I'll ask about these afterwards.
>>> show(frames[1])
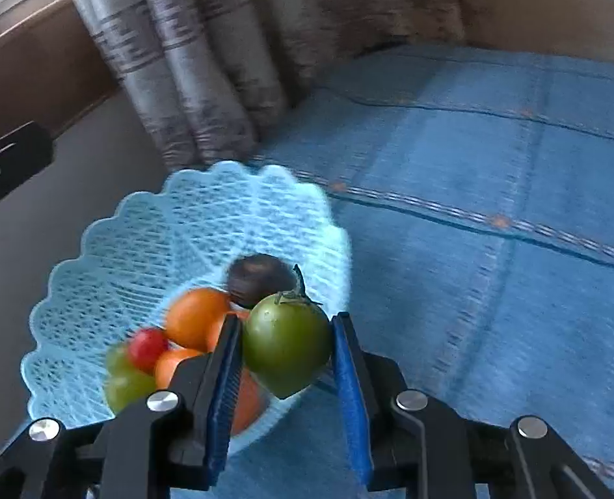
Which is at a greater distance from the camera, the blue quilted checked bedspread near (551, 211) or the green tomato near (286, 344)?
the blue quilted checked bedspread
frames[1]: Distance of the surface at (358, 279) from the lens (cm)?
roughly 24.6 cm
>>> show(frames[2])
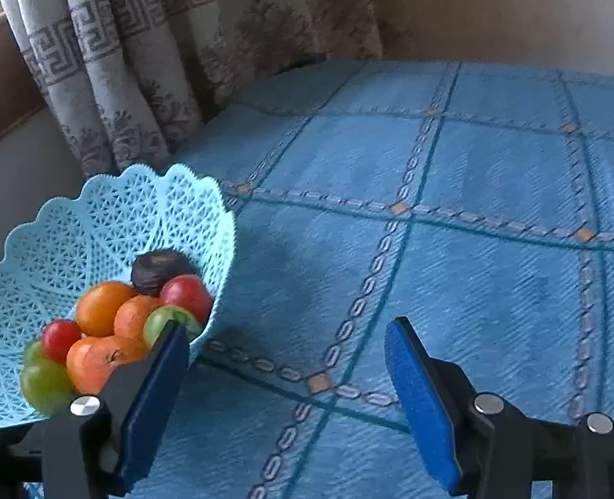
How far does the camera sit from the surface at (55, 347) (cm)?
roughly 19.7 cm
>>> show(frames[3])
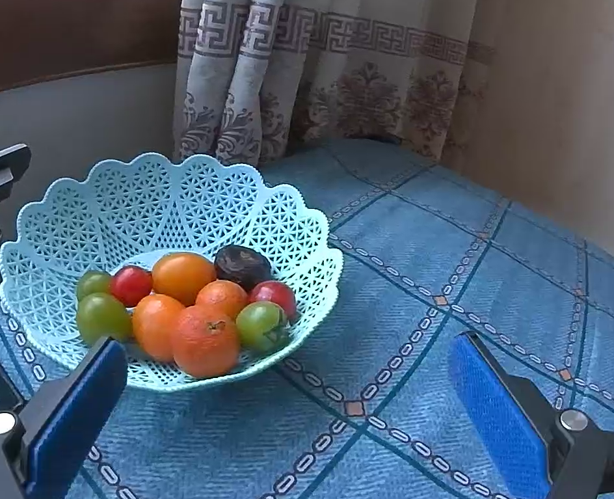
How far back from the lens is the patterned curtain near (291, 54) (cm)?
roughly 37.4 cm
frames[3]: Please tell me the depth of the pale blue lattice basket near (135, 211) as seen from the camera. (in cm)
roughly 29.9 cm
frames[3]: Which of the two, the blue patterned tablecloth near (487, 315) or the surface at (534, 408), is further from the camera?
the blue patterned tablecloth near (487, 315)
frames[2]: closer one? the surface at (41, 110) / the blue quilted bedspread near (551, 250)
the blue quilted bedspread near (551, 250)
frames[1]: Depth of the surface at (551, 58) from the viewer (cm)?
roughly 35.9 cm
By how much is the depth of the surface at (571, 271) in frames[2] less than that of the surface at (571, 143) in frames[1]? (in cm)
6.2 cm
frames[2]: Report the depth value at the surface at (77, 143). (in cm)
roughly 29.4 cm
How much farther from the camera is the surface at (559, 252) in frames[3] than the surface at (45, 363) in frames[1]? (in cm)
20.3 cm
